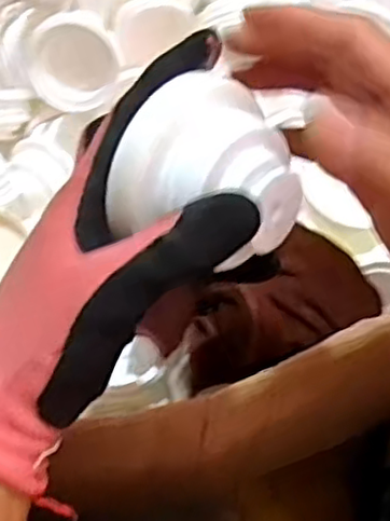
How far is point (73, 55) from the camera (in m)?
0.579
